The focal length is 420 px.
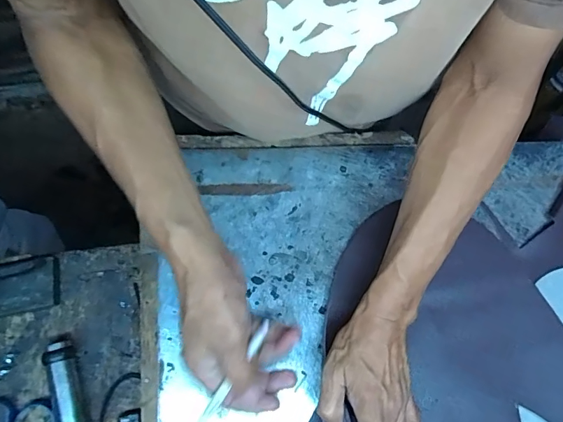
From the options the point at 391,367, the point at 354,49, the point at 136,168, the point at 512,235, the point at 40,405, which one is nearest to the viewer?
the point at 354,49

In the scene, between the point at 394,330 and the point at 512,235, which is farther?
the point at 512,235

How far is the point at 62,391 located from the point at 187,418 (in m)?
0.12

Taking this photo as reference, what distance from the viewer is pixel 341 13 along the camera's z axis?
0.864 feet

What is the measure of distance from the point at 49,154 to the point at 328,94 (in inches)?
51.53

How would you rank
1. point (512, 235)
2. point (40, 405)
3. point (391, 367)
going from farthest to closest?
1. point (512, 235)
2. point (40, 405)
3. point (391, 367)

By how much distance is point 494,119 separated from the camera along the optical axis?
1.062 ft

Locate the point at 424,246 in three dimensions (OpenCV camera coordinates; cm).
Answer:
(12.7, 3.2, 36.0)

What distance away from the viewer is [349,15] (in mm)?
264

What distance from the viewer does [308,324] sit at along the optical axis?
0.43 meters

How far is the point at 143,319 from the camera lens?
42.0 cm

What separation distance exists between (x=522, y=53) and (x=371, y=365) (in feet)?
0.90

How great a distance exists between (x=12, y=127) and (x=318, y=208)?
133.2 centimetres

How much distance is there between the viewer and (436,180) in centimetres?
35.2

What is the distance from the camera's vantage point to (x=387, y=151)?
1.585ft

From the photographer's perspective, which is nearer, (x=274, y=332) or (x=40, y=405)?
(x=274, y=332)

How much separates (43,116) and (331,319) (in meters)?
1.44

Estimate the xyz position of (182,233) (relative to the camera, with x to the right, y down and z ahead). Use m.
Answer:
(-0.074, 0.018, 0.323)

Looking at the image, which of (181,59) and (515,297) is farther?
(515,297)

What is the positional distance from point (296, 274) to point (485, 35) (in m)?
0.28

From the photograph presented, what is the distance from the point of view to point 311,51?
0.31 meters

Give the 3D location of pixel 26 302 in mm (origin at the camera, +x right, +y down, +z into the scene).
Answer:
(-252, 91, 432)

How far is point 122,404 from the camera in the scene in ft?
1.38
